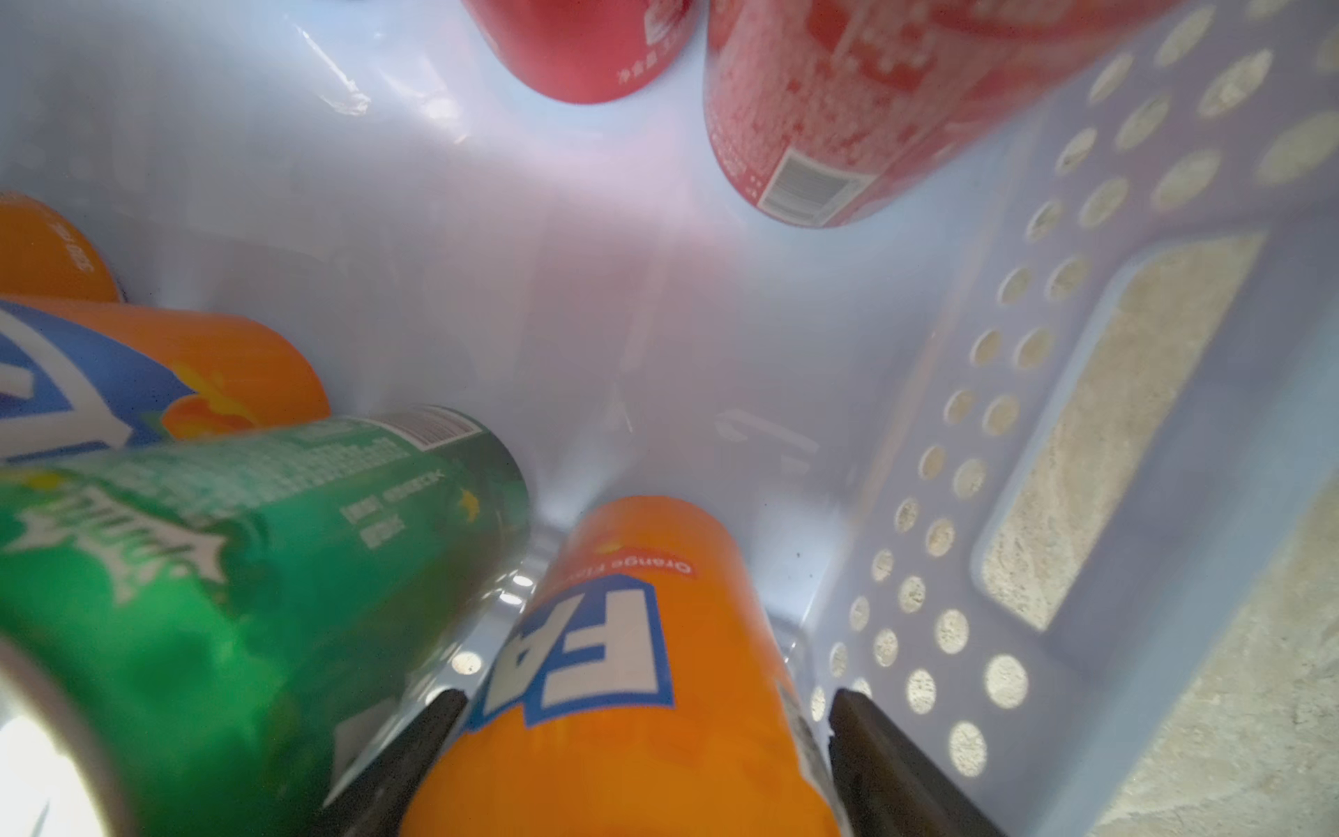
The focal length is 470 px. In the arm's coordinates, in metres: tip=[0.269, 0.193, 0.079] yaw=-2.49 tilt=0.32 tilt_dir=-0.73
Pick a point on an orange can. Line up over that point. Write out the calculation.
Orange can: at (634, 725)
Where the gripper would land: (664, 572)
Error right in the picture ≈ 0.000 m
Error up in the picture ≈ 0.023 m (measured parallel to the ground, though from here the point appears below the landing spot)
Picture right, in the arm's axes = (cos(yaw), sin(yaw)) = (cos(-2.49), sin(-2.49)) = (-0.795, -0.606)
Picture up, in the arm's axes = (-sin(yaw), cos(yaw)) = (0.606, -0.795)
Move = error right * picture right + error up * picture up = 0.000 * (-0.795, -0.606) + 0.023 * (0.606, -0.795) = (0.014, -0.018) m
Goal = tip + move = (0.269, 0.193) + (0.014, -0.018) = (0.283, 0.175) m
Distance to move = sqrt(0.014^2 + (-0.018)^2) = 0.023 m
Lined up before the move (within 0.02 m)? 0.023 >= 0.02, so no
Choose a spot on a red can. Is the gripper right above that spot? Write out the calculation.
Red can: at (853, 91)
Where the gripper would land: (664, 572)
Error right in the picture ≈ 0.029 m
Error up in the picture ≈ 0.100 m
Picture right, in the arm's axes = (cos(yaw), sin(yaw)) = (cos(-2.49), sin(-2.49)) = (-0.795, -0.606)
Picture up, in the arm's axes = (-sin(yaw), cos(yaw)) = (0.606, -0.795)
Move = error right * picture right + error up * picture up = 0.029 * (-0.795, -0.606) + 0.100 * (0.606, -0.795) = (0.038, -0.097) m
Goal = tip + move = (0.269, 0.193) + (0.038, -0.097) = (0.307, 0.096) m
Distance to move = sqrt(0.038^2 + (-0.097)^2) = 0.104 m
Lined up (within 0.02 m)? 0.104 >= 0.02, so no
